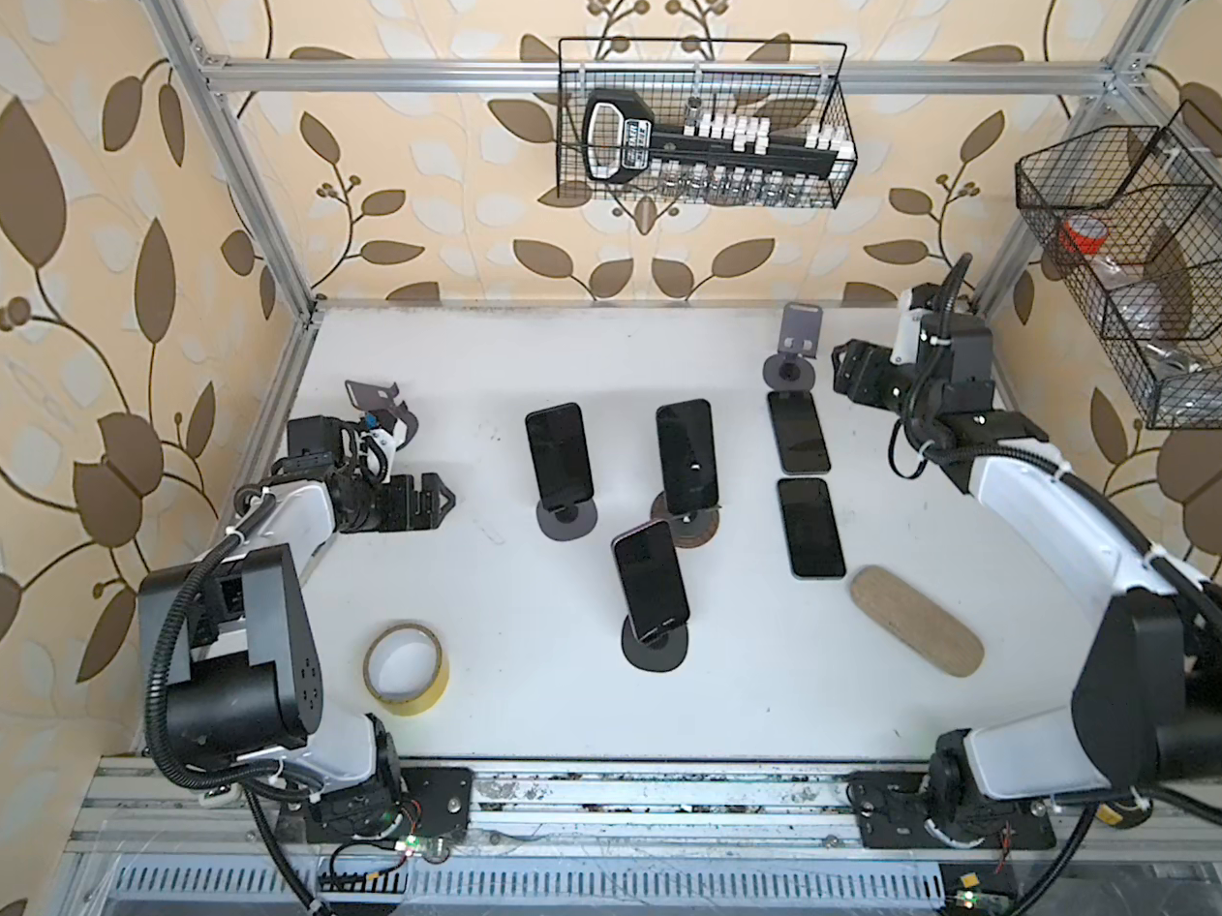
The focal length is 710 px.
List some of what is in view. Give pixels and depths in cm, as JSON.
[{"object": "black smartphone", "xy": [800, 435], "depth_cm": 105.8}, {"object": "black smartphone", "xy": [683, 427], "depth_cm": 88.0}, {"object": "clear bottle red cap", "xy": [1118, 284], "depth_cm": 70.8}, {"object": "black smartphone", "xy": [650, 572], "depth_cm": 78.9}, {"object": "black smartphone", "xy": [565, 458], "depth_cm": 91.1}, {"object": "wooden base phone stand", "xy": [693, 530], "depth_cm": 96.4}]
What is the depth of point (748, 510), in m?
0.97
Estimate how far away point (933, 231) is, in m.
1.14
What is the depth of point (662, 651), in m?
0.86
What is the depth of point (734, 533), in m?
0.96
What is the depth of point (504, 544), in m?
0.96
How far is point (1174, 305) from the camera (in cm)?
80.6
